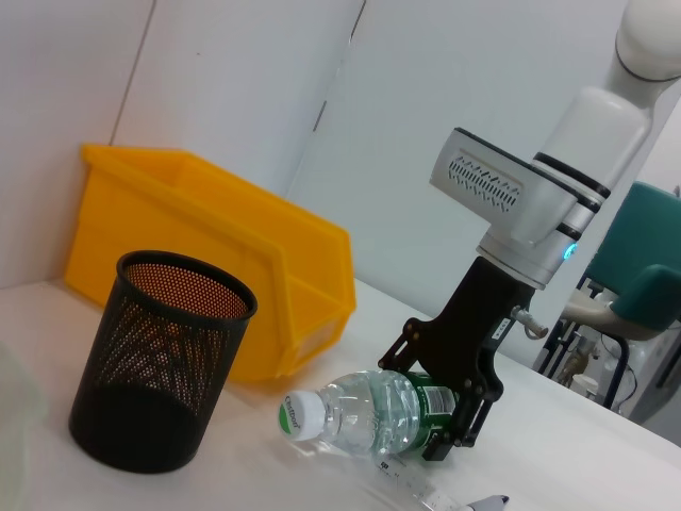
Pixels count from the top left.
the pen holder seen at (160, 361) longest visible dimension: 12.8 cm.
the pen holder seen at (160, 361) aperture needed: 7.6 cm.
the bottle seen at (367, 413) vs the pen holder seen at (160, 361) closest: The pen holder.
